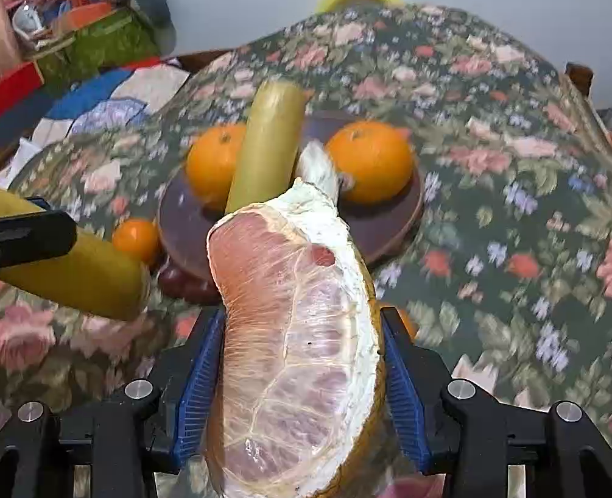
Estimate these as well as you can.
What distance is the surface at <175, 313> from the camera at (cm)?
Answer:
About 22 cm
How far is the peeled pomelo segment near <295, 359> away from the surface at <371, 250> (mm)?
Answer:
About 128 mm
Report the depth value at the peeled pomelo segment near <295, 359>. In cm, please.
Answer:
About 9 cm
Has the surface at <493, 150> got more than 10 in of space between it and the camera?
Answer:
Yes
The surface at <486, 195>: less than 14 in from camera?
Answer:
Yes
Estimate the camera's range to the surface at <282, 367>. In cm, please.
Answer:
About 9 cm
